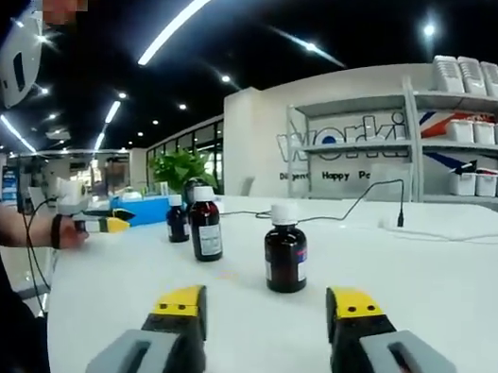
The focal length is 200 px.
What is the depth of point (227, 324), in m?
0.149
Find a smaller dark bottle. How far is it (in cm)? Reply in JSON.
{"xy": [284, 241], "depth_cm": 20.0}
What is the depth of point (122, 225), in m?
0.292
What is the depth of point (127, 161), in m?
5.200
